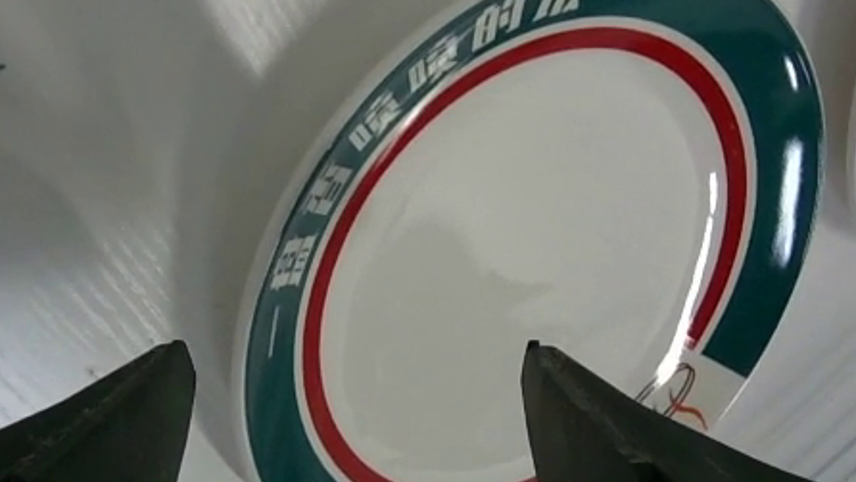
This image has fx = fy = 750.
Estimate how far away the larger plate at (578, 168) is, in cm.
20.1
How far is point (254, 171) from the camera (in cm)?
17.2
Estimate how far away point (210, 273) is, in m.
0.177
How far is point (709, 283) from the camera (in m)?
0.259
